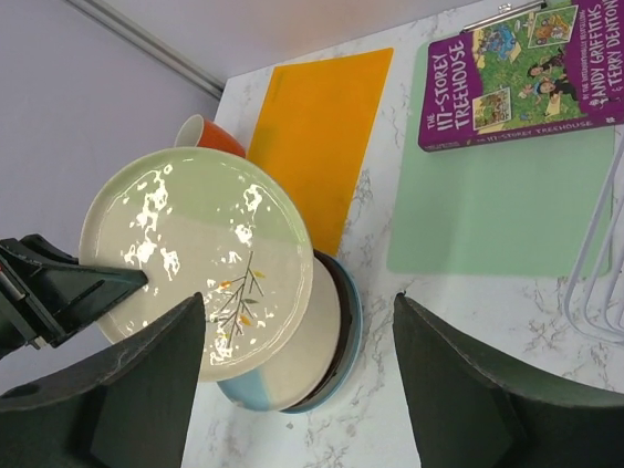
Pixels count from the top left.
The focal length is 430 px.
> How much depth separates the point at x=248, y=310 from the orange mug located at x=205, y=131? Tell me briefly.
Looks like 30.9 cm.
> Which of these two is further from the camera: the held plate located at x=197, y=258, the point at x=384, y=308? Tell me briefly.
That's the point at x=384, y=308.
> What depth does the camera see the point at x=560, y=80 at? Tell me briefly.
It's roughly 41.4 cm from the lens.
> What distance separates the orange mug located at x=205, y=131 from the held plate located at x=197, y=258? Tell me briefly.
Just about 36.8 cm.
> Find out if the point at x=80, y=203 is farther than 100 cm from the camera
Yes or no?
no
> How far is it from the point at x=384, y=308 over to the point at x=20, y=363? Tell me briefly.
Just about 63.6 cm.
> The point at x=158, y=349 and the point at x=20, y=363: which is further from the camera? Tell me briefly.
The point at x=20, y=363, by depth.
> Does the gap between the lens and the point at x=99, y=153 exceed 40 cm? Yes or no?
yes
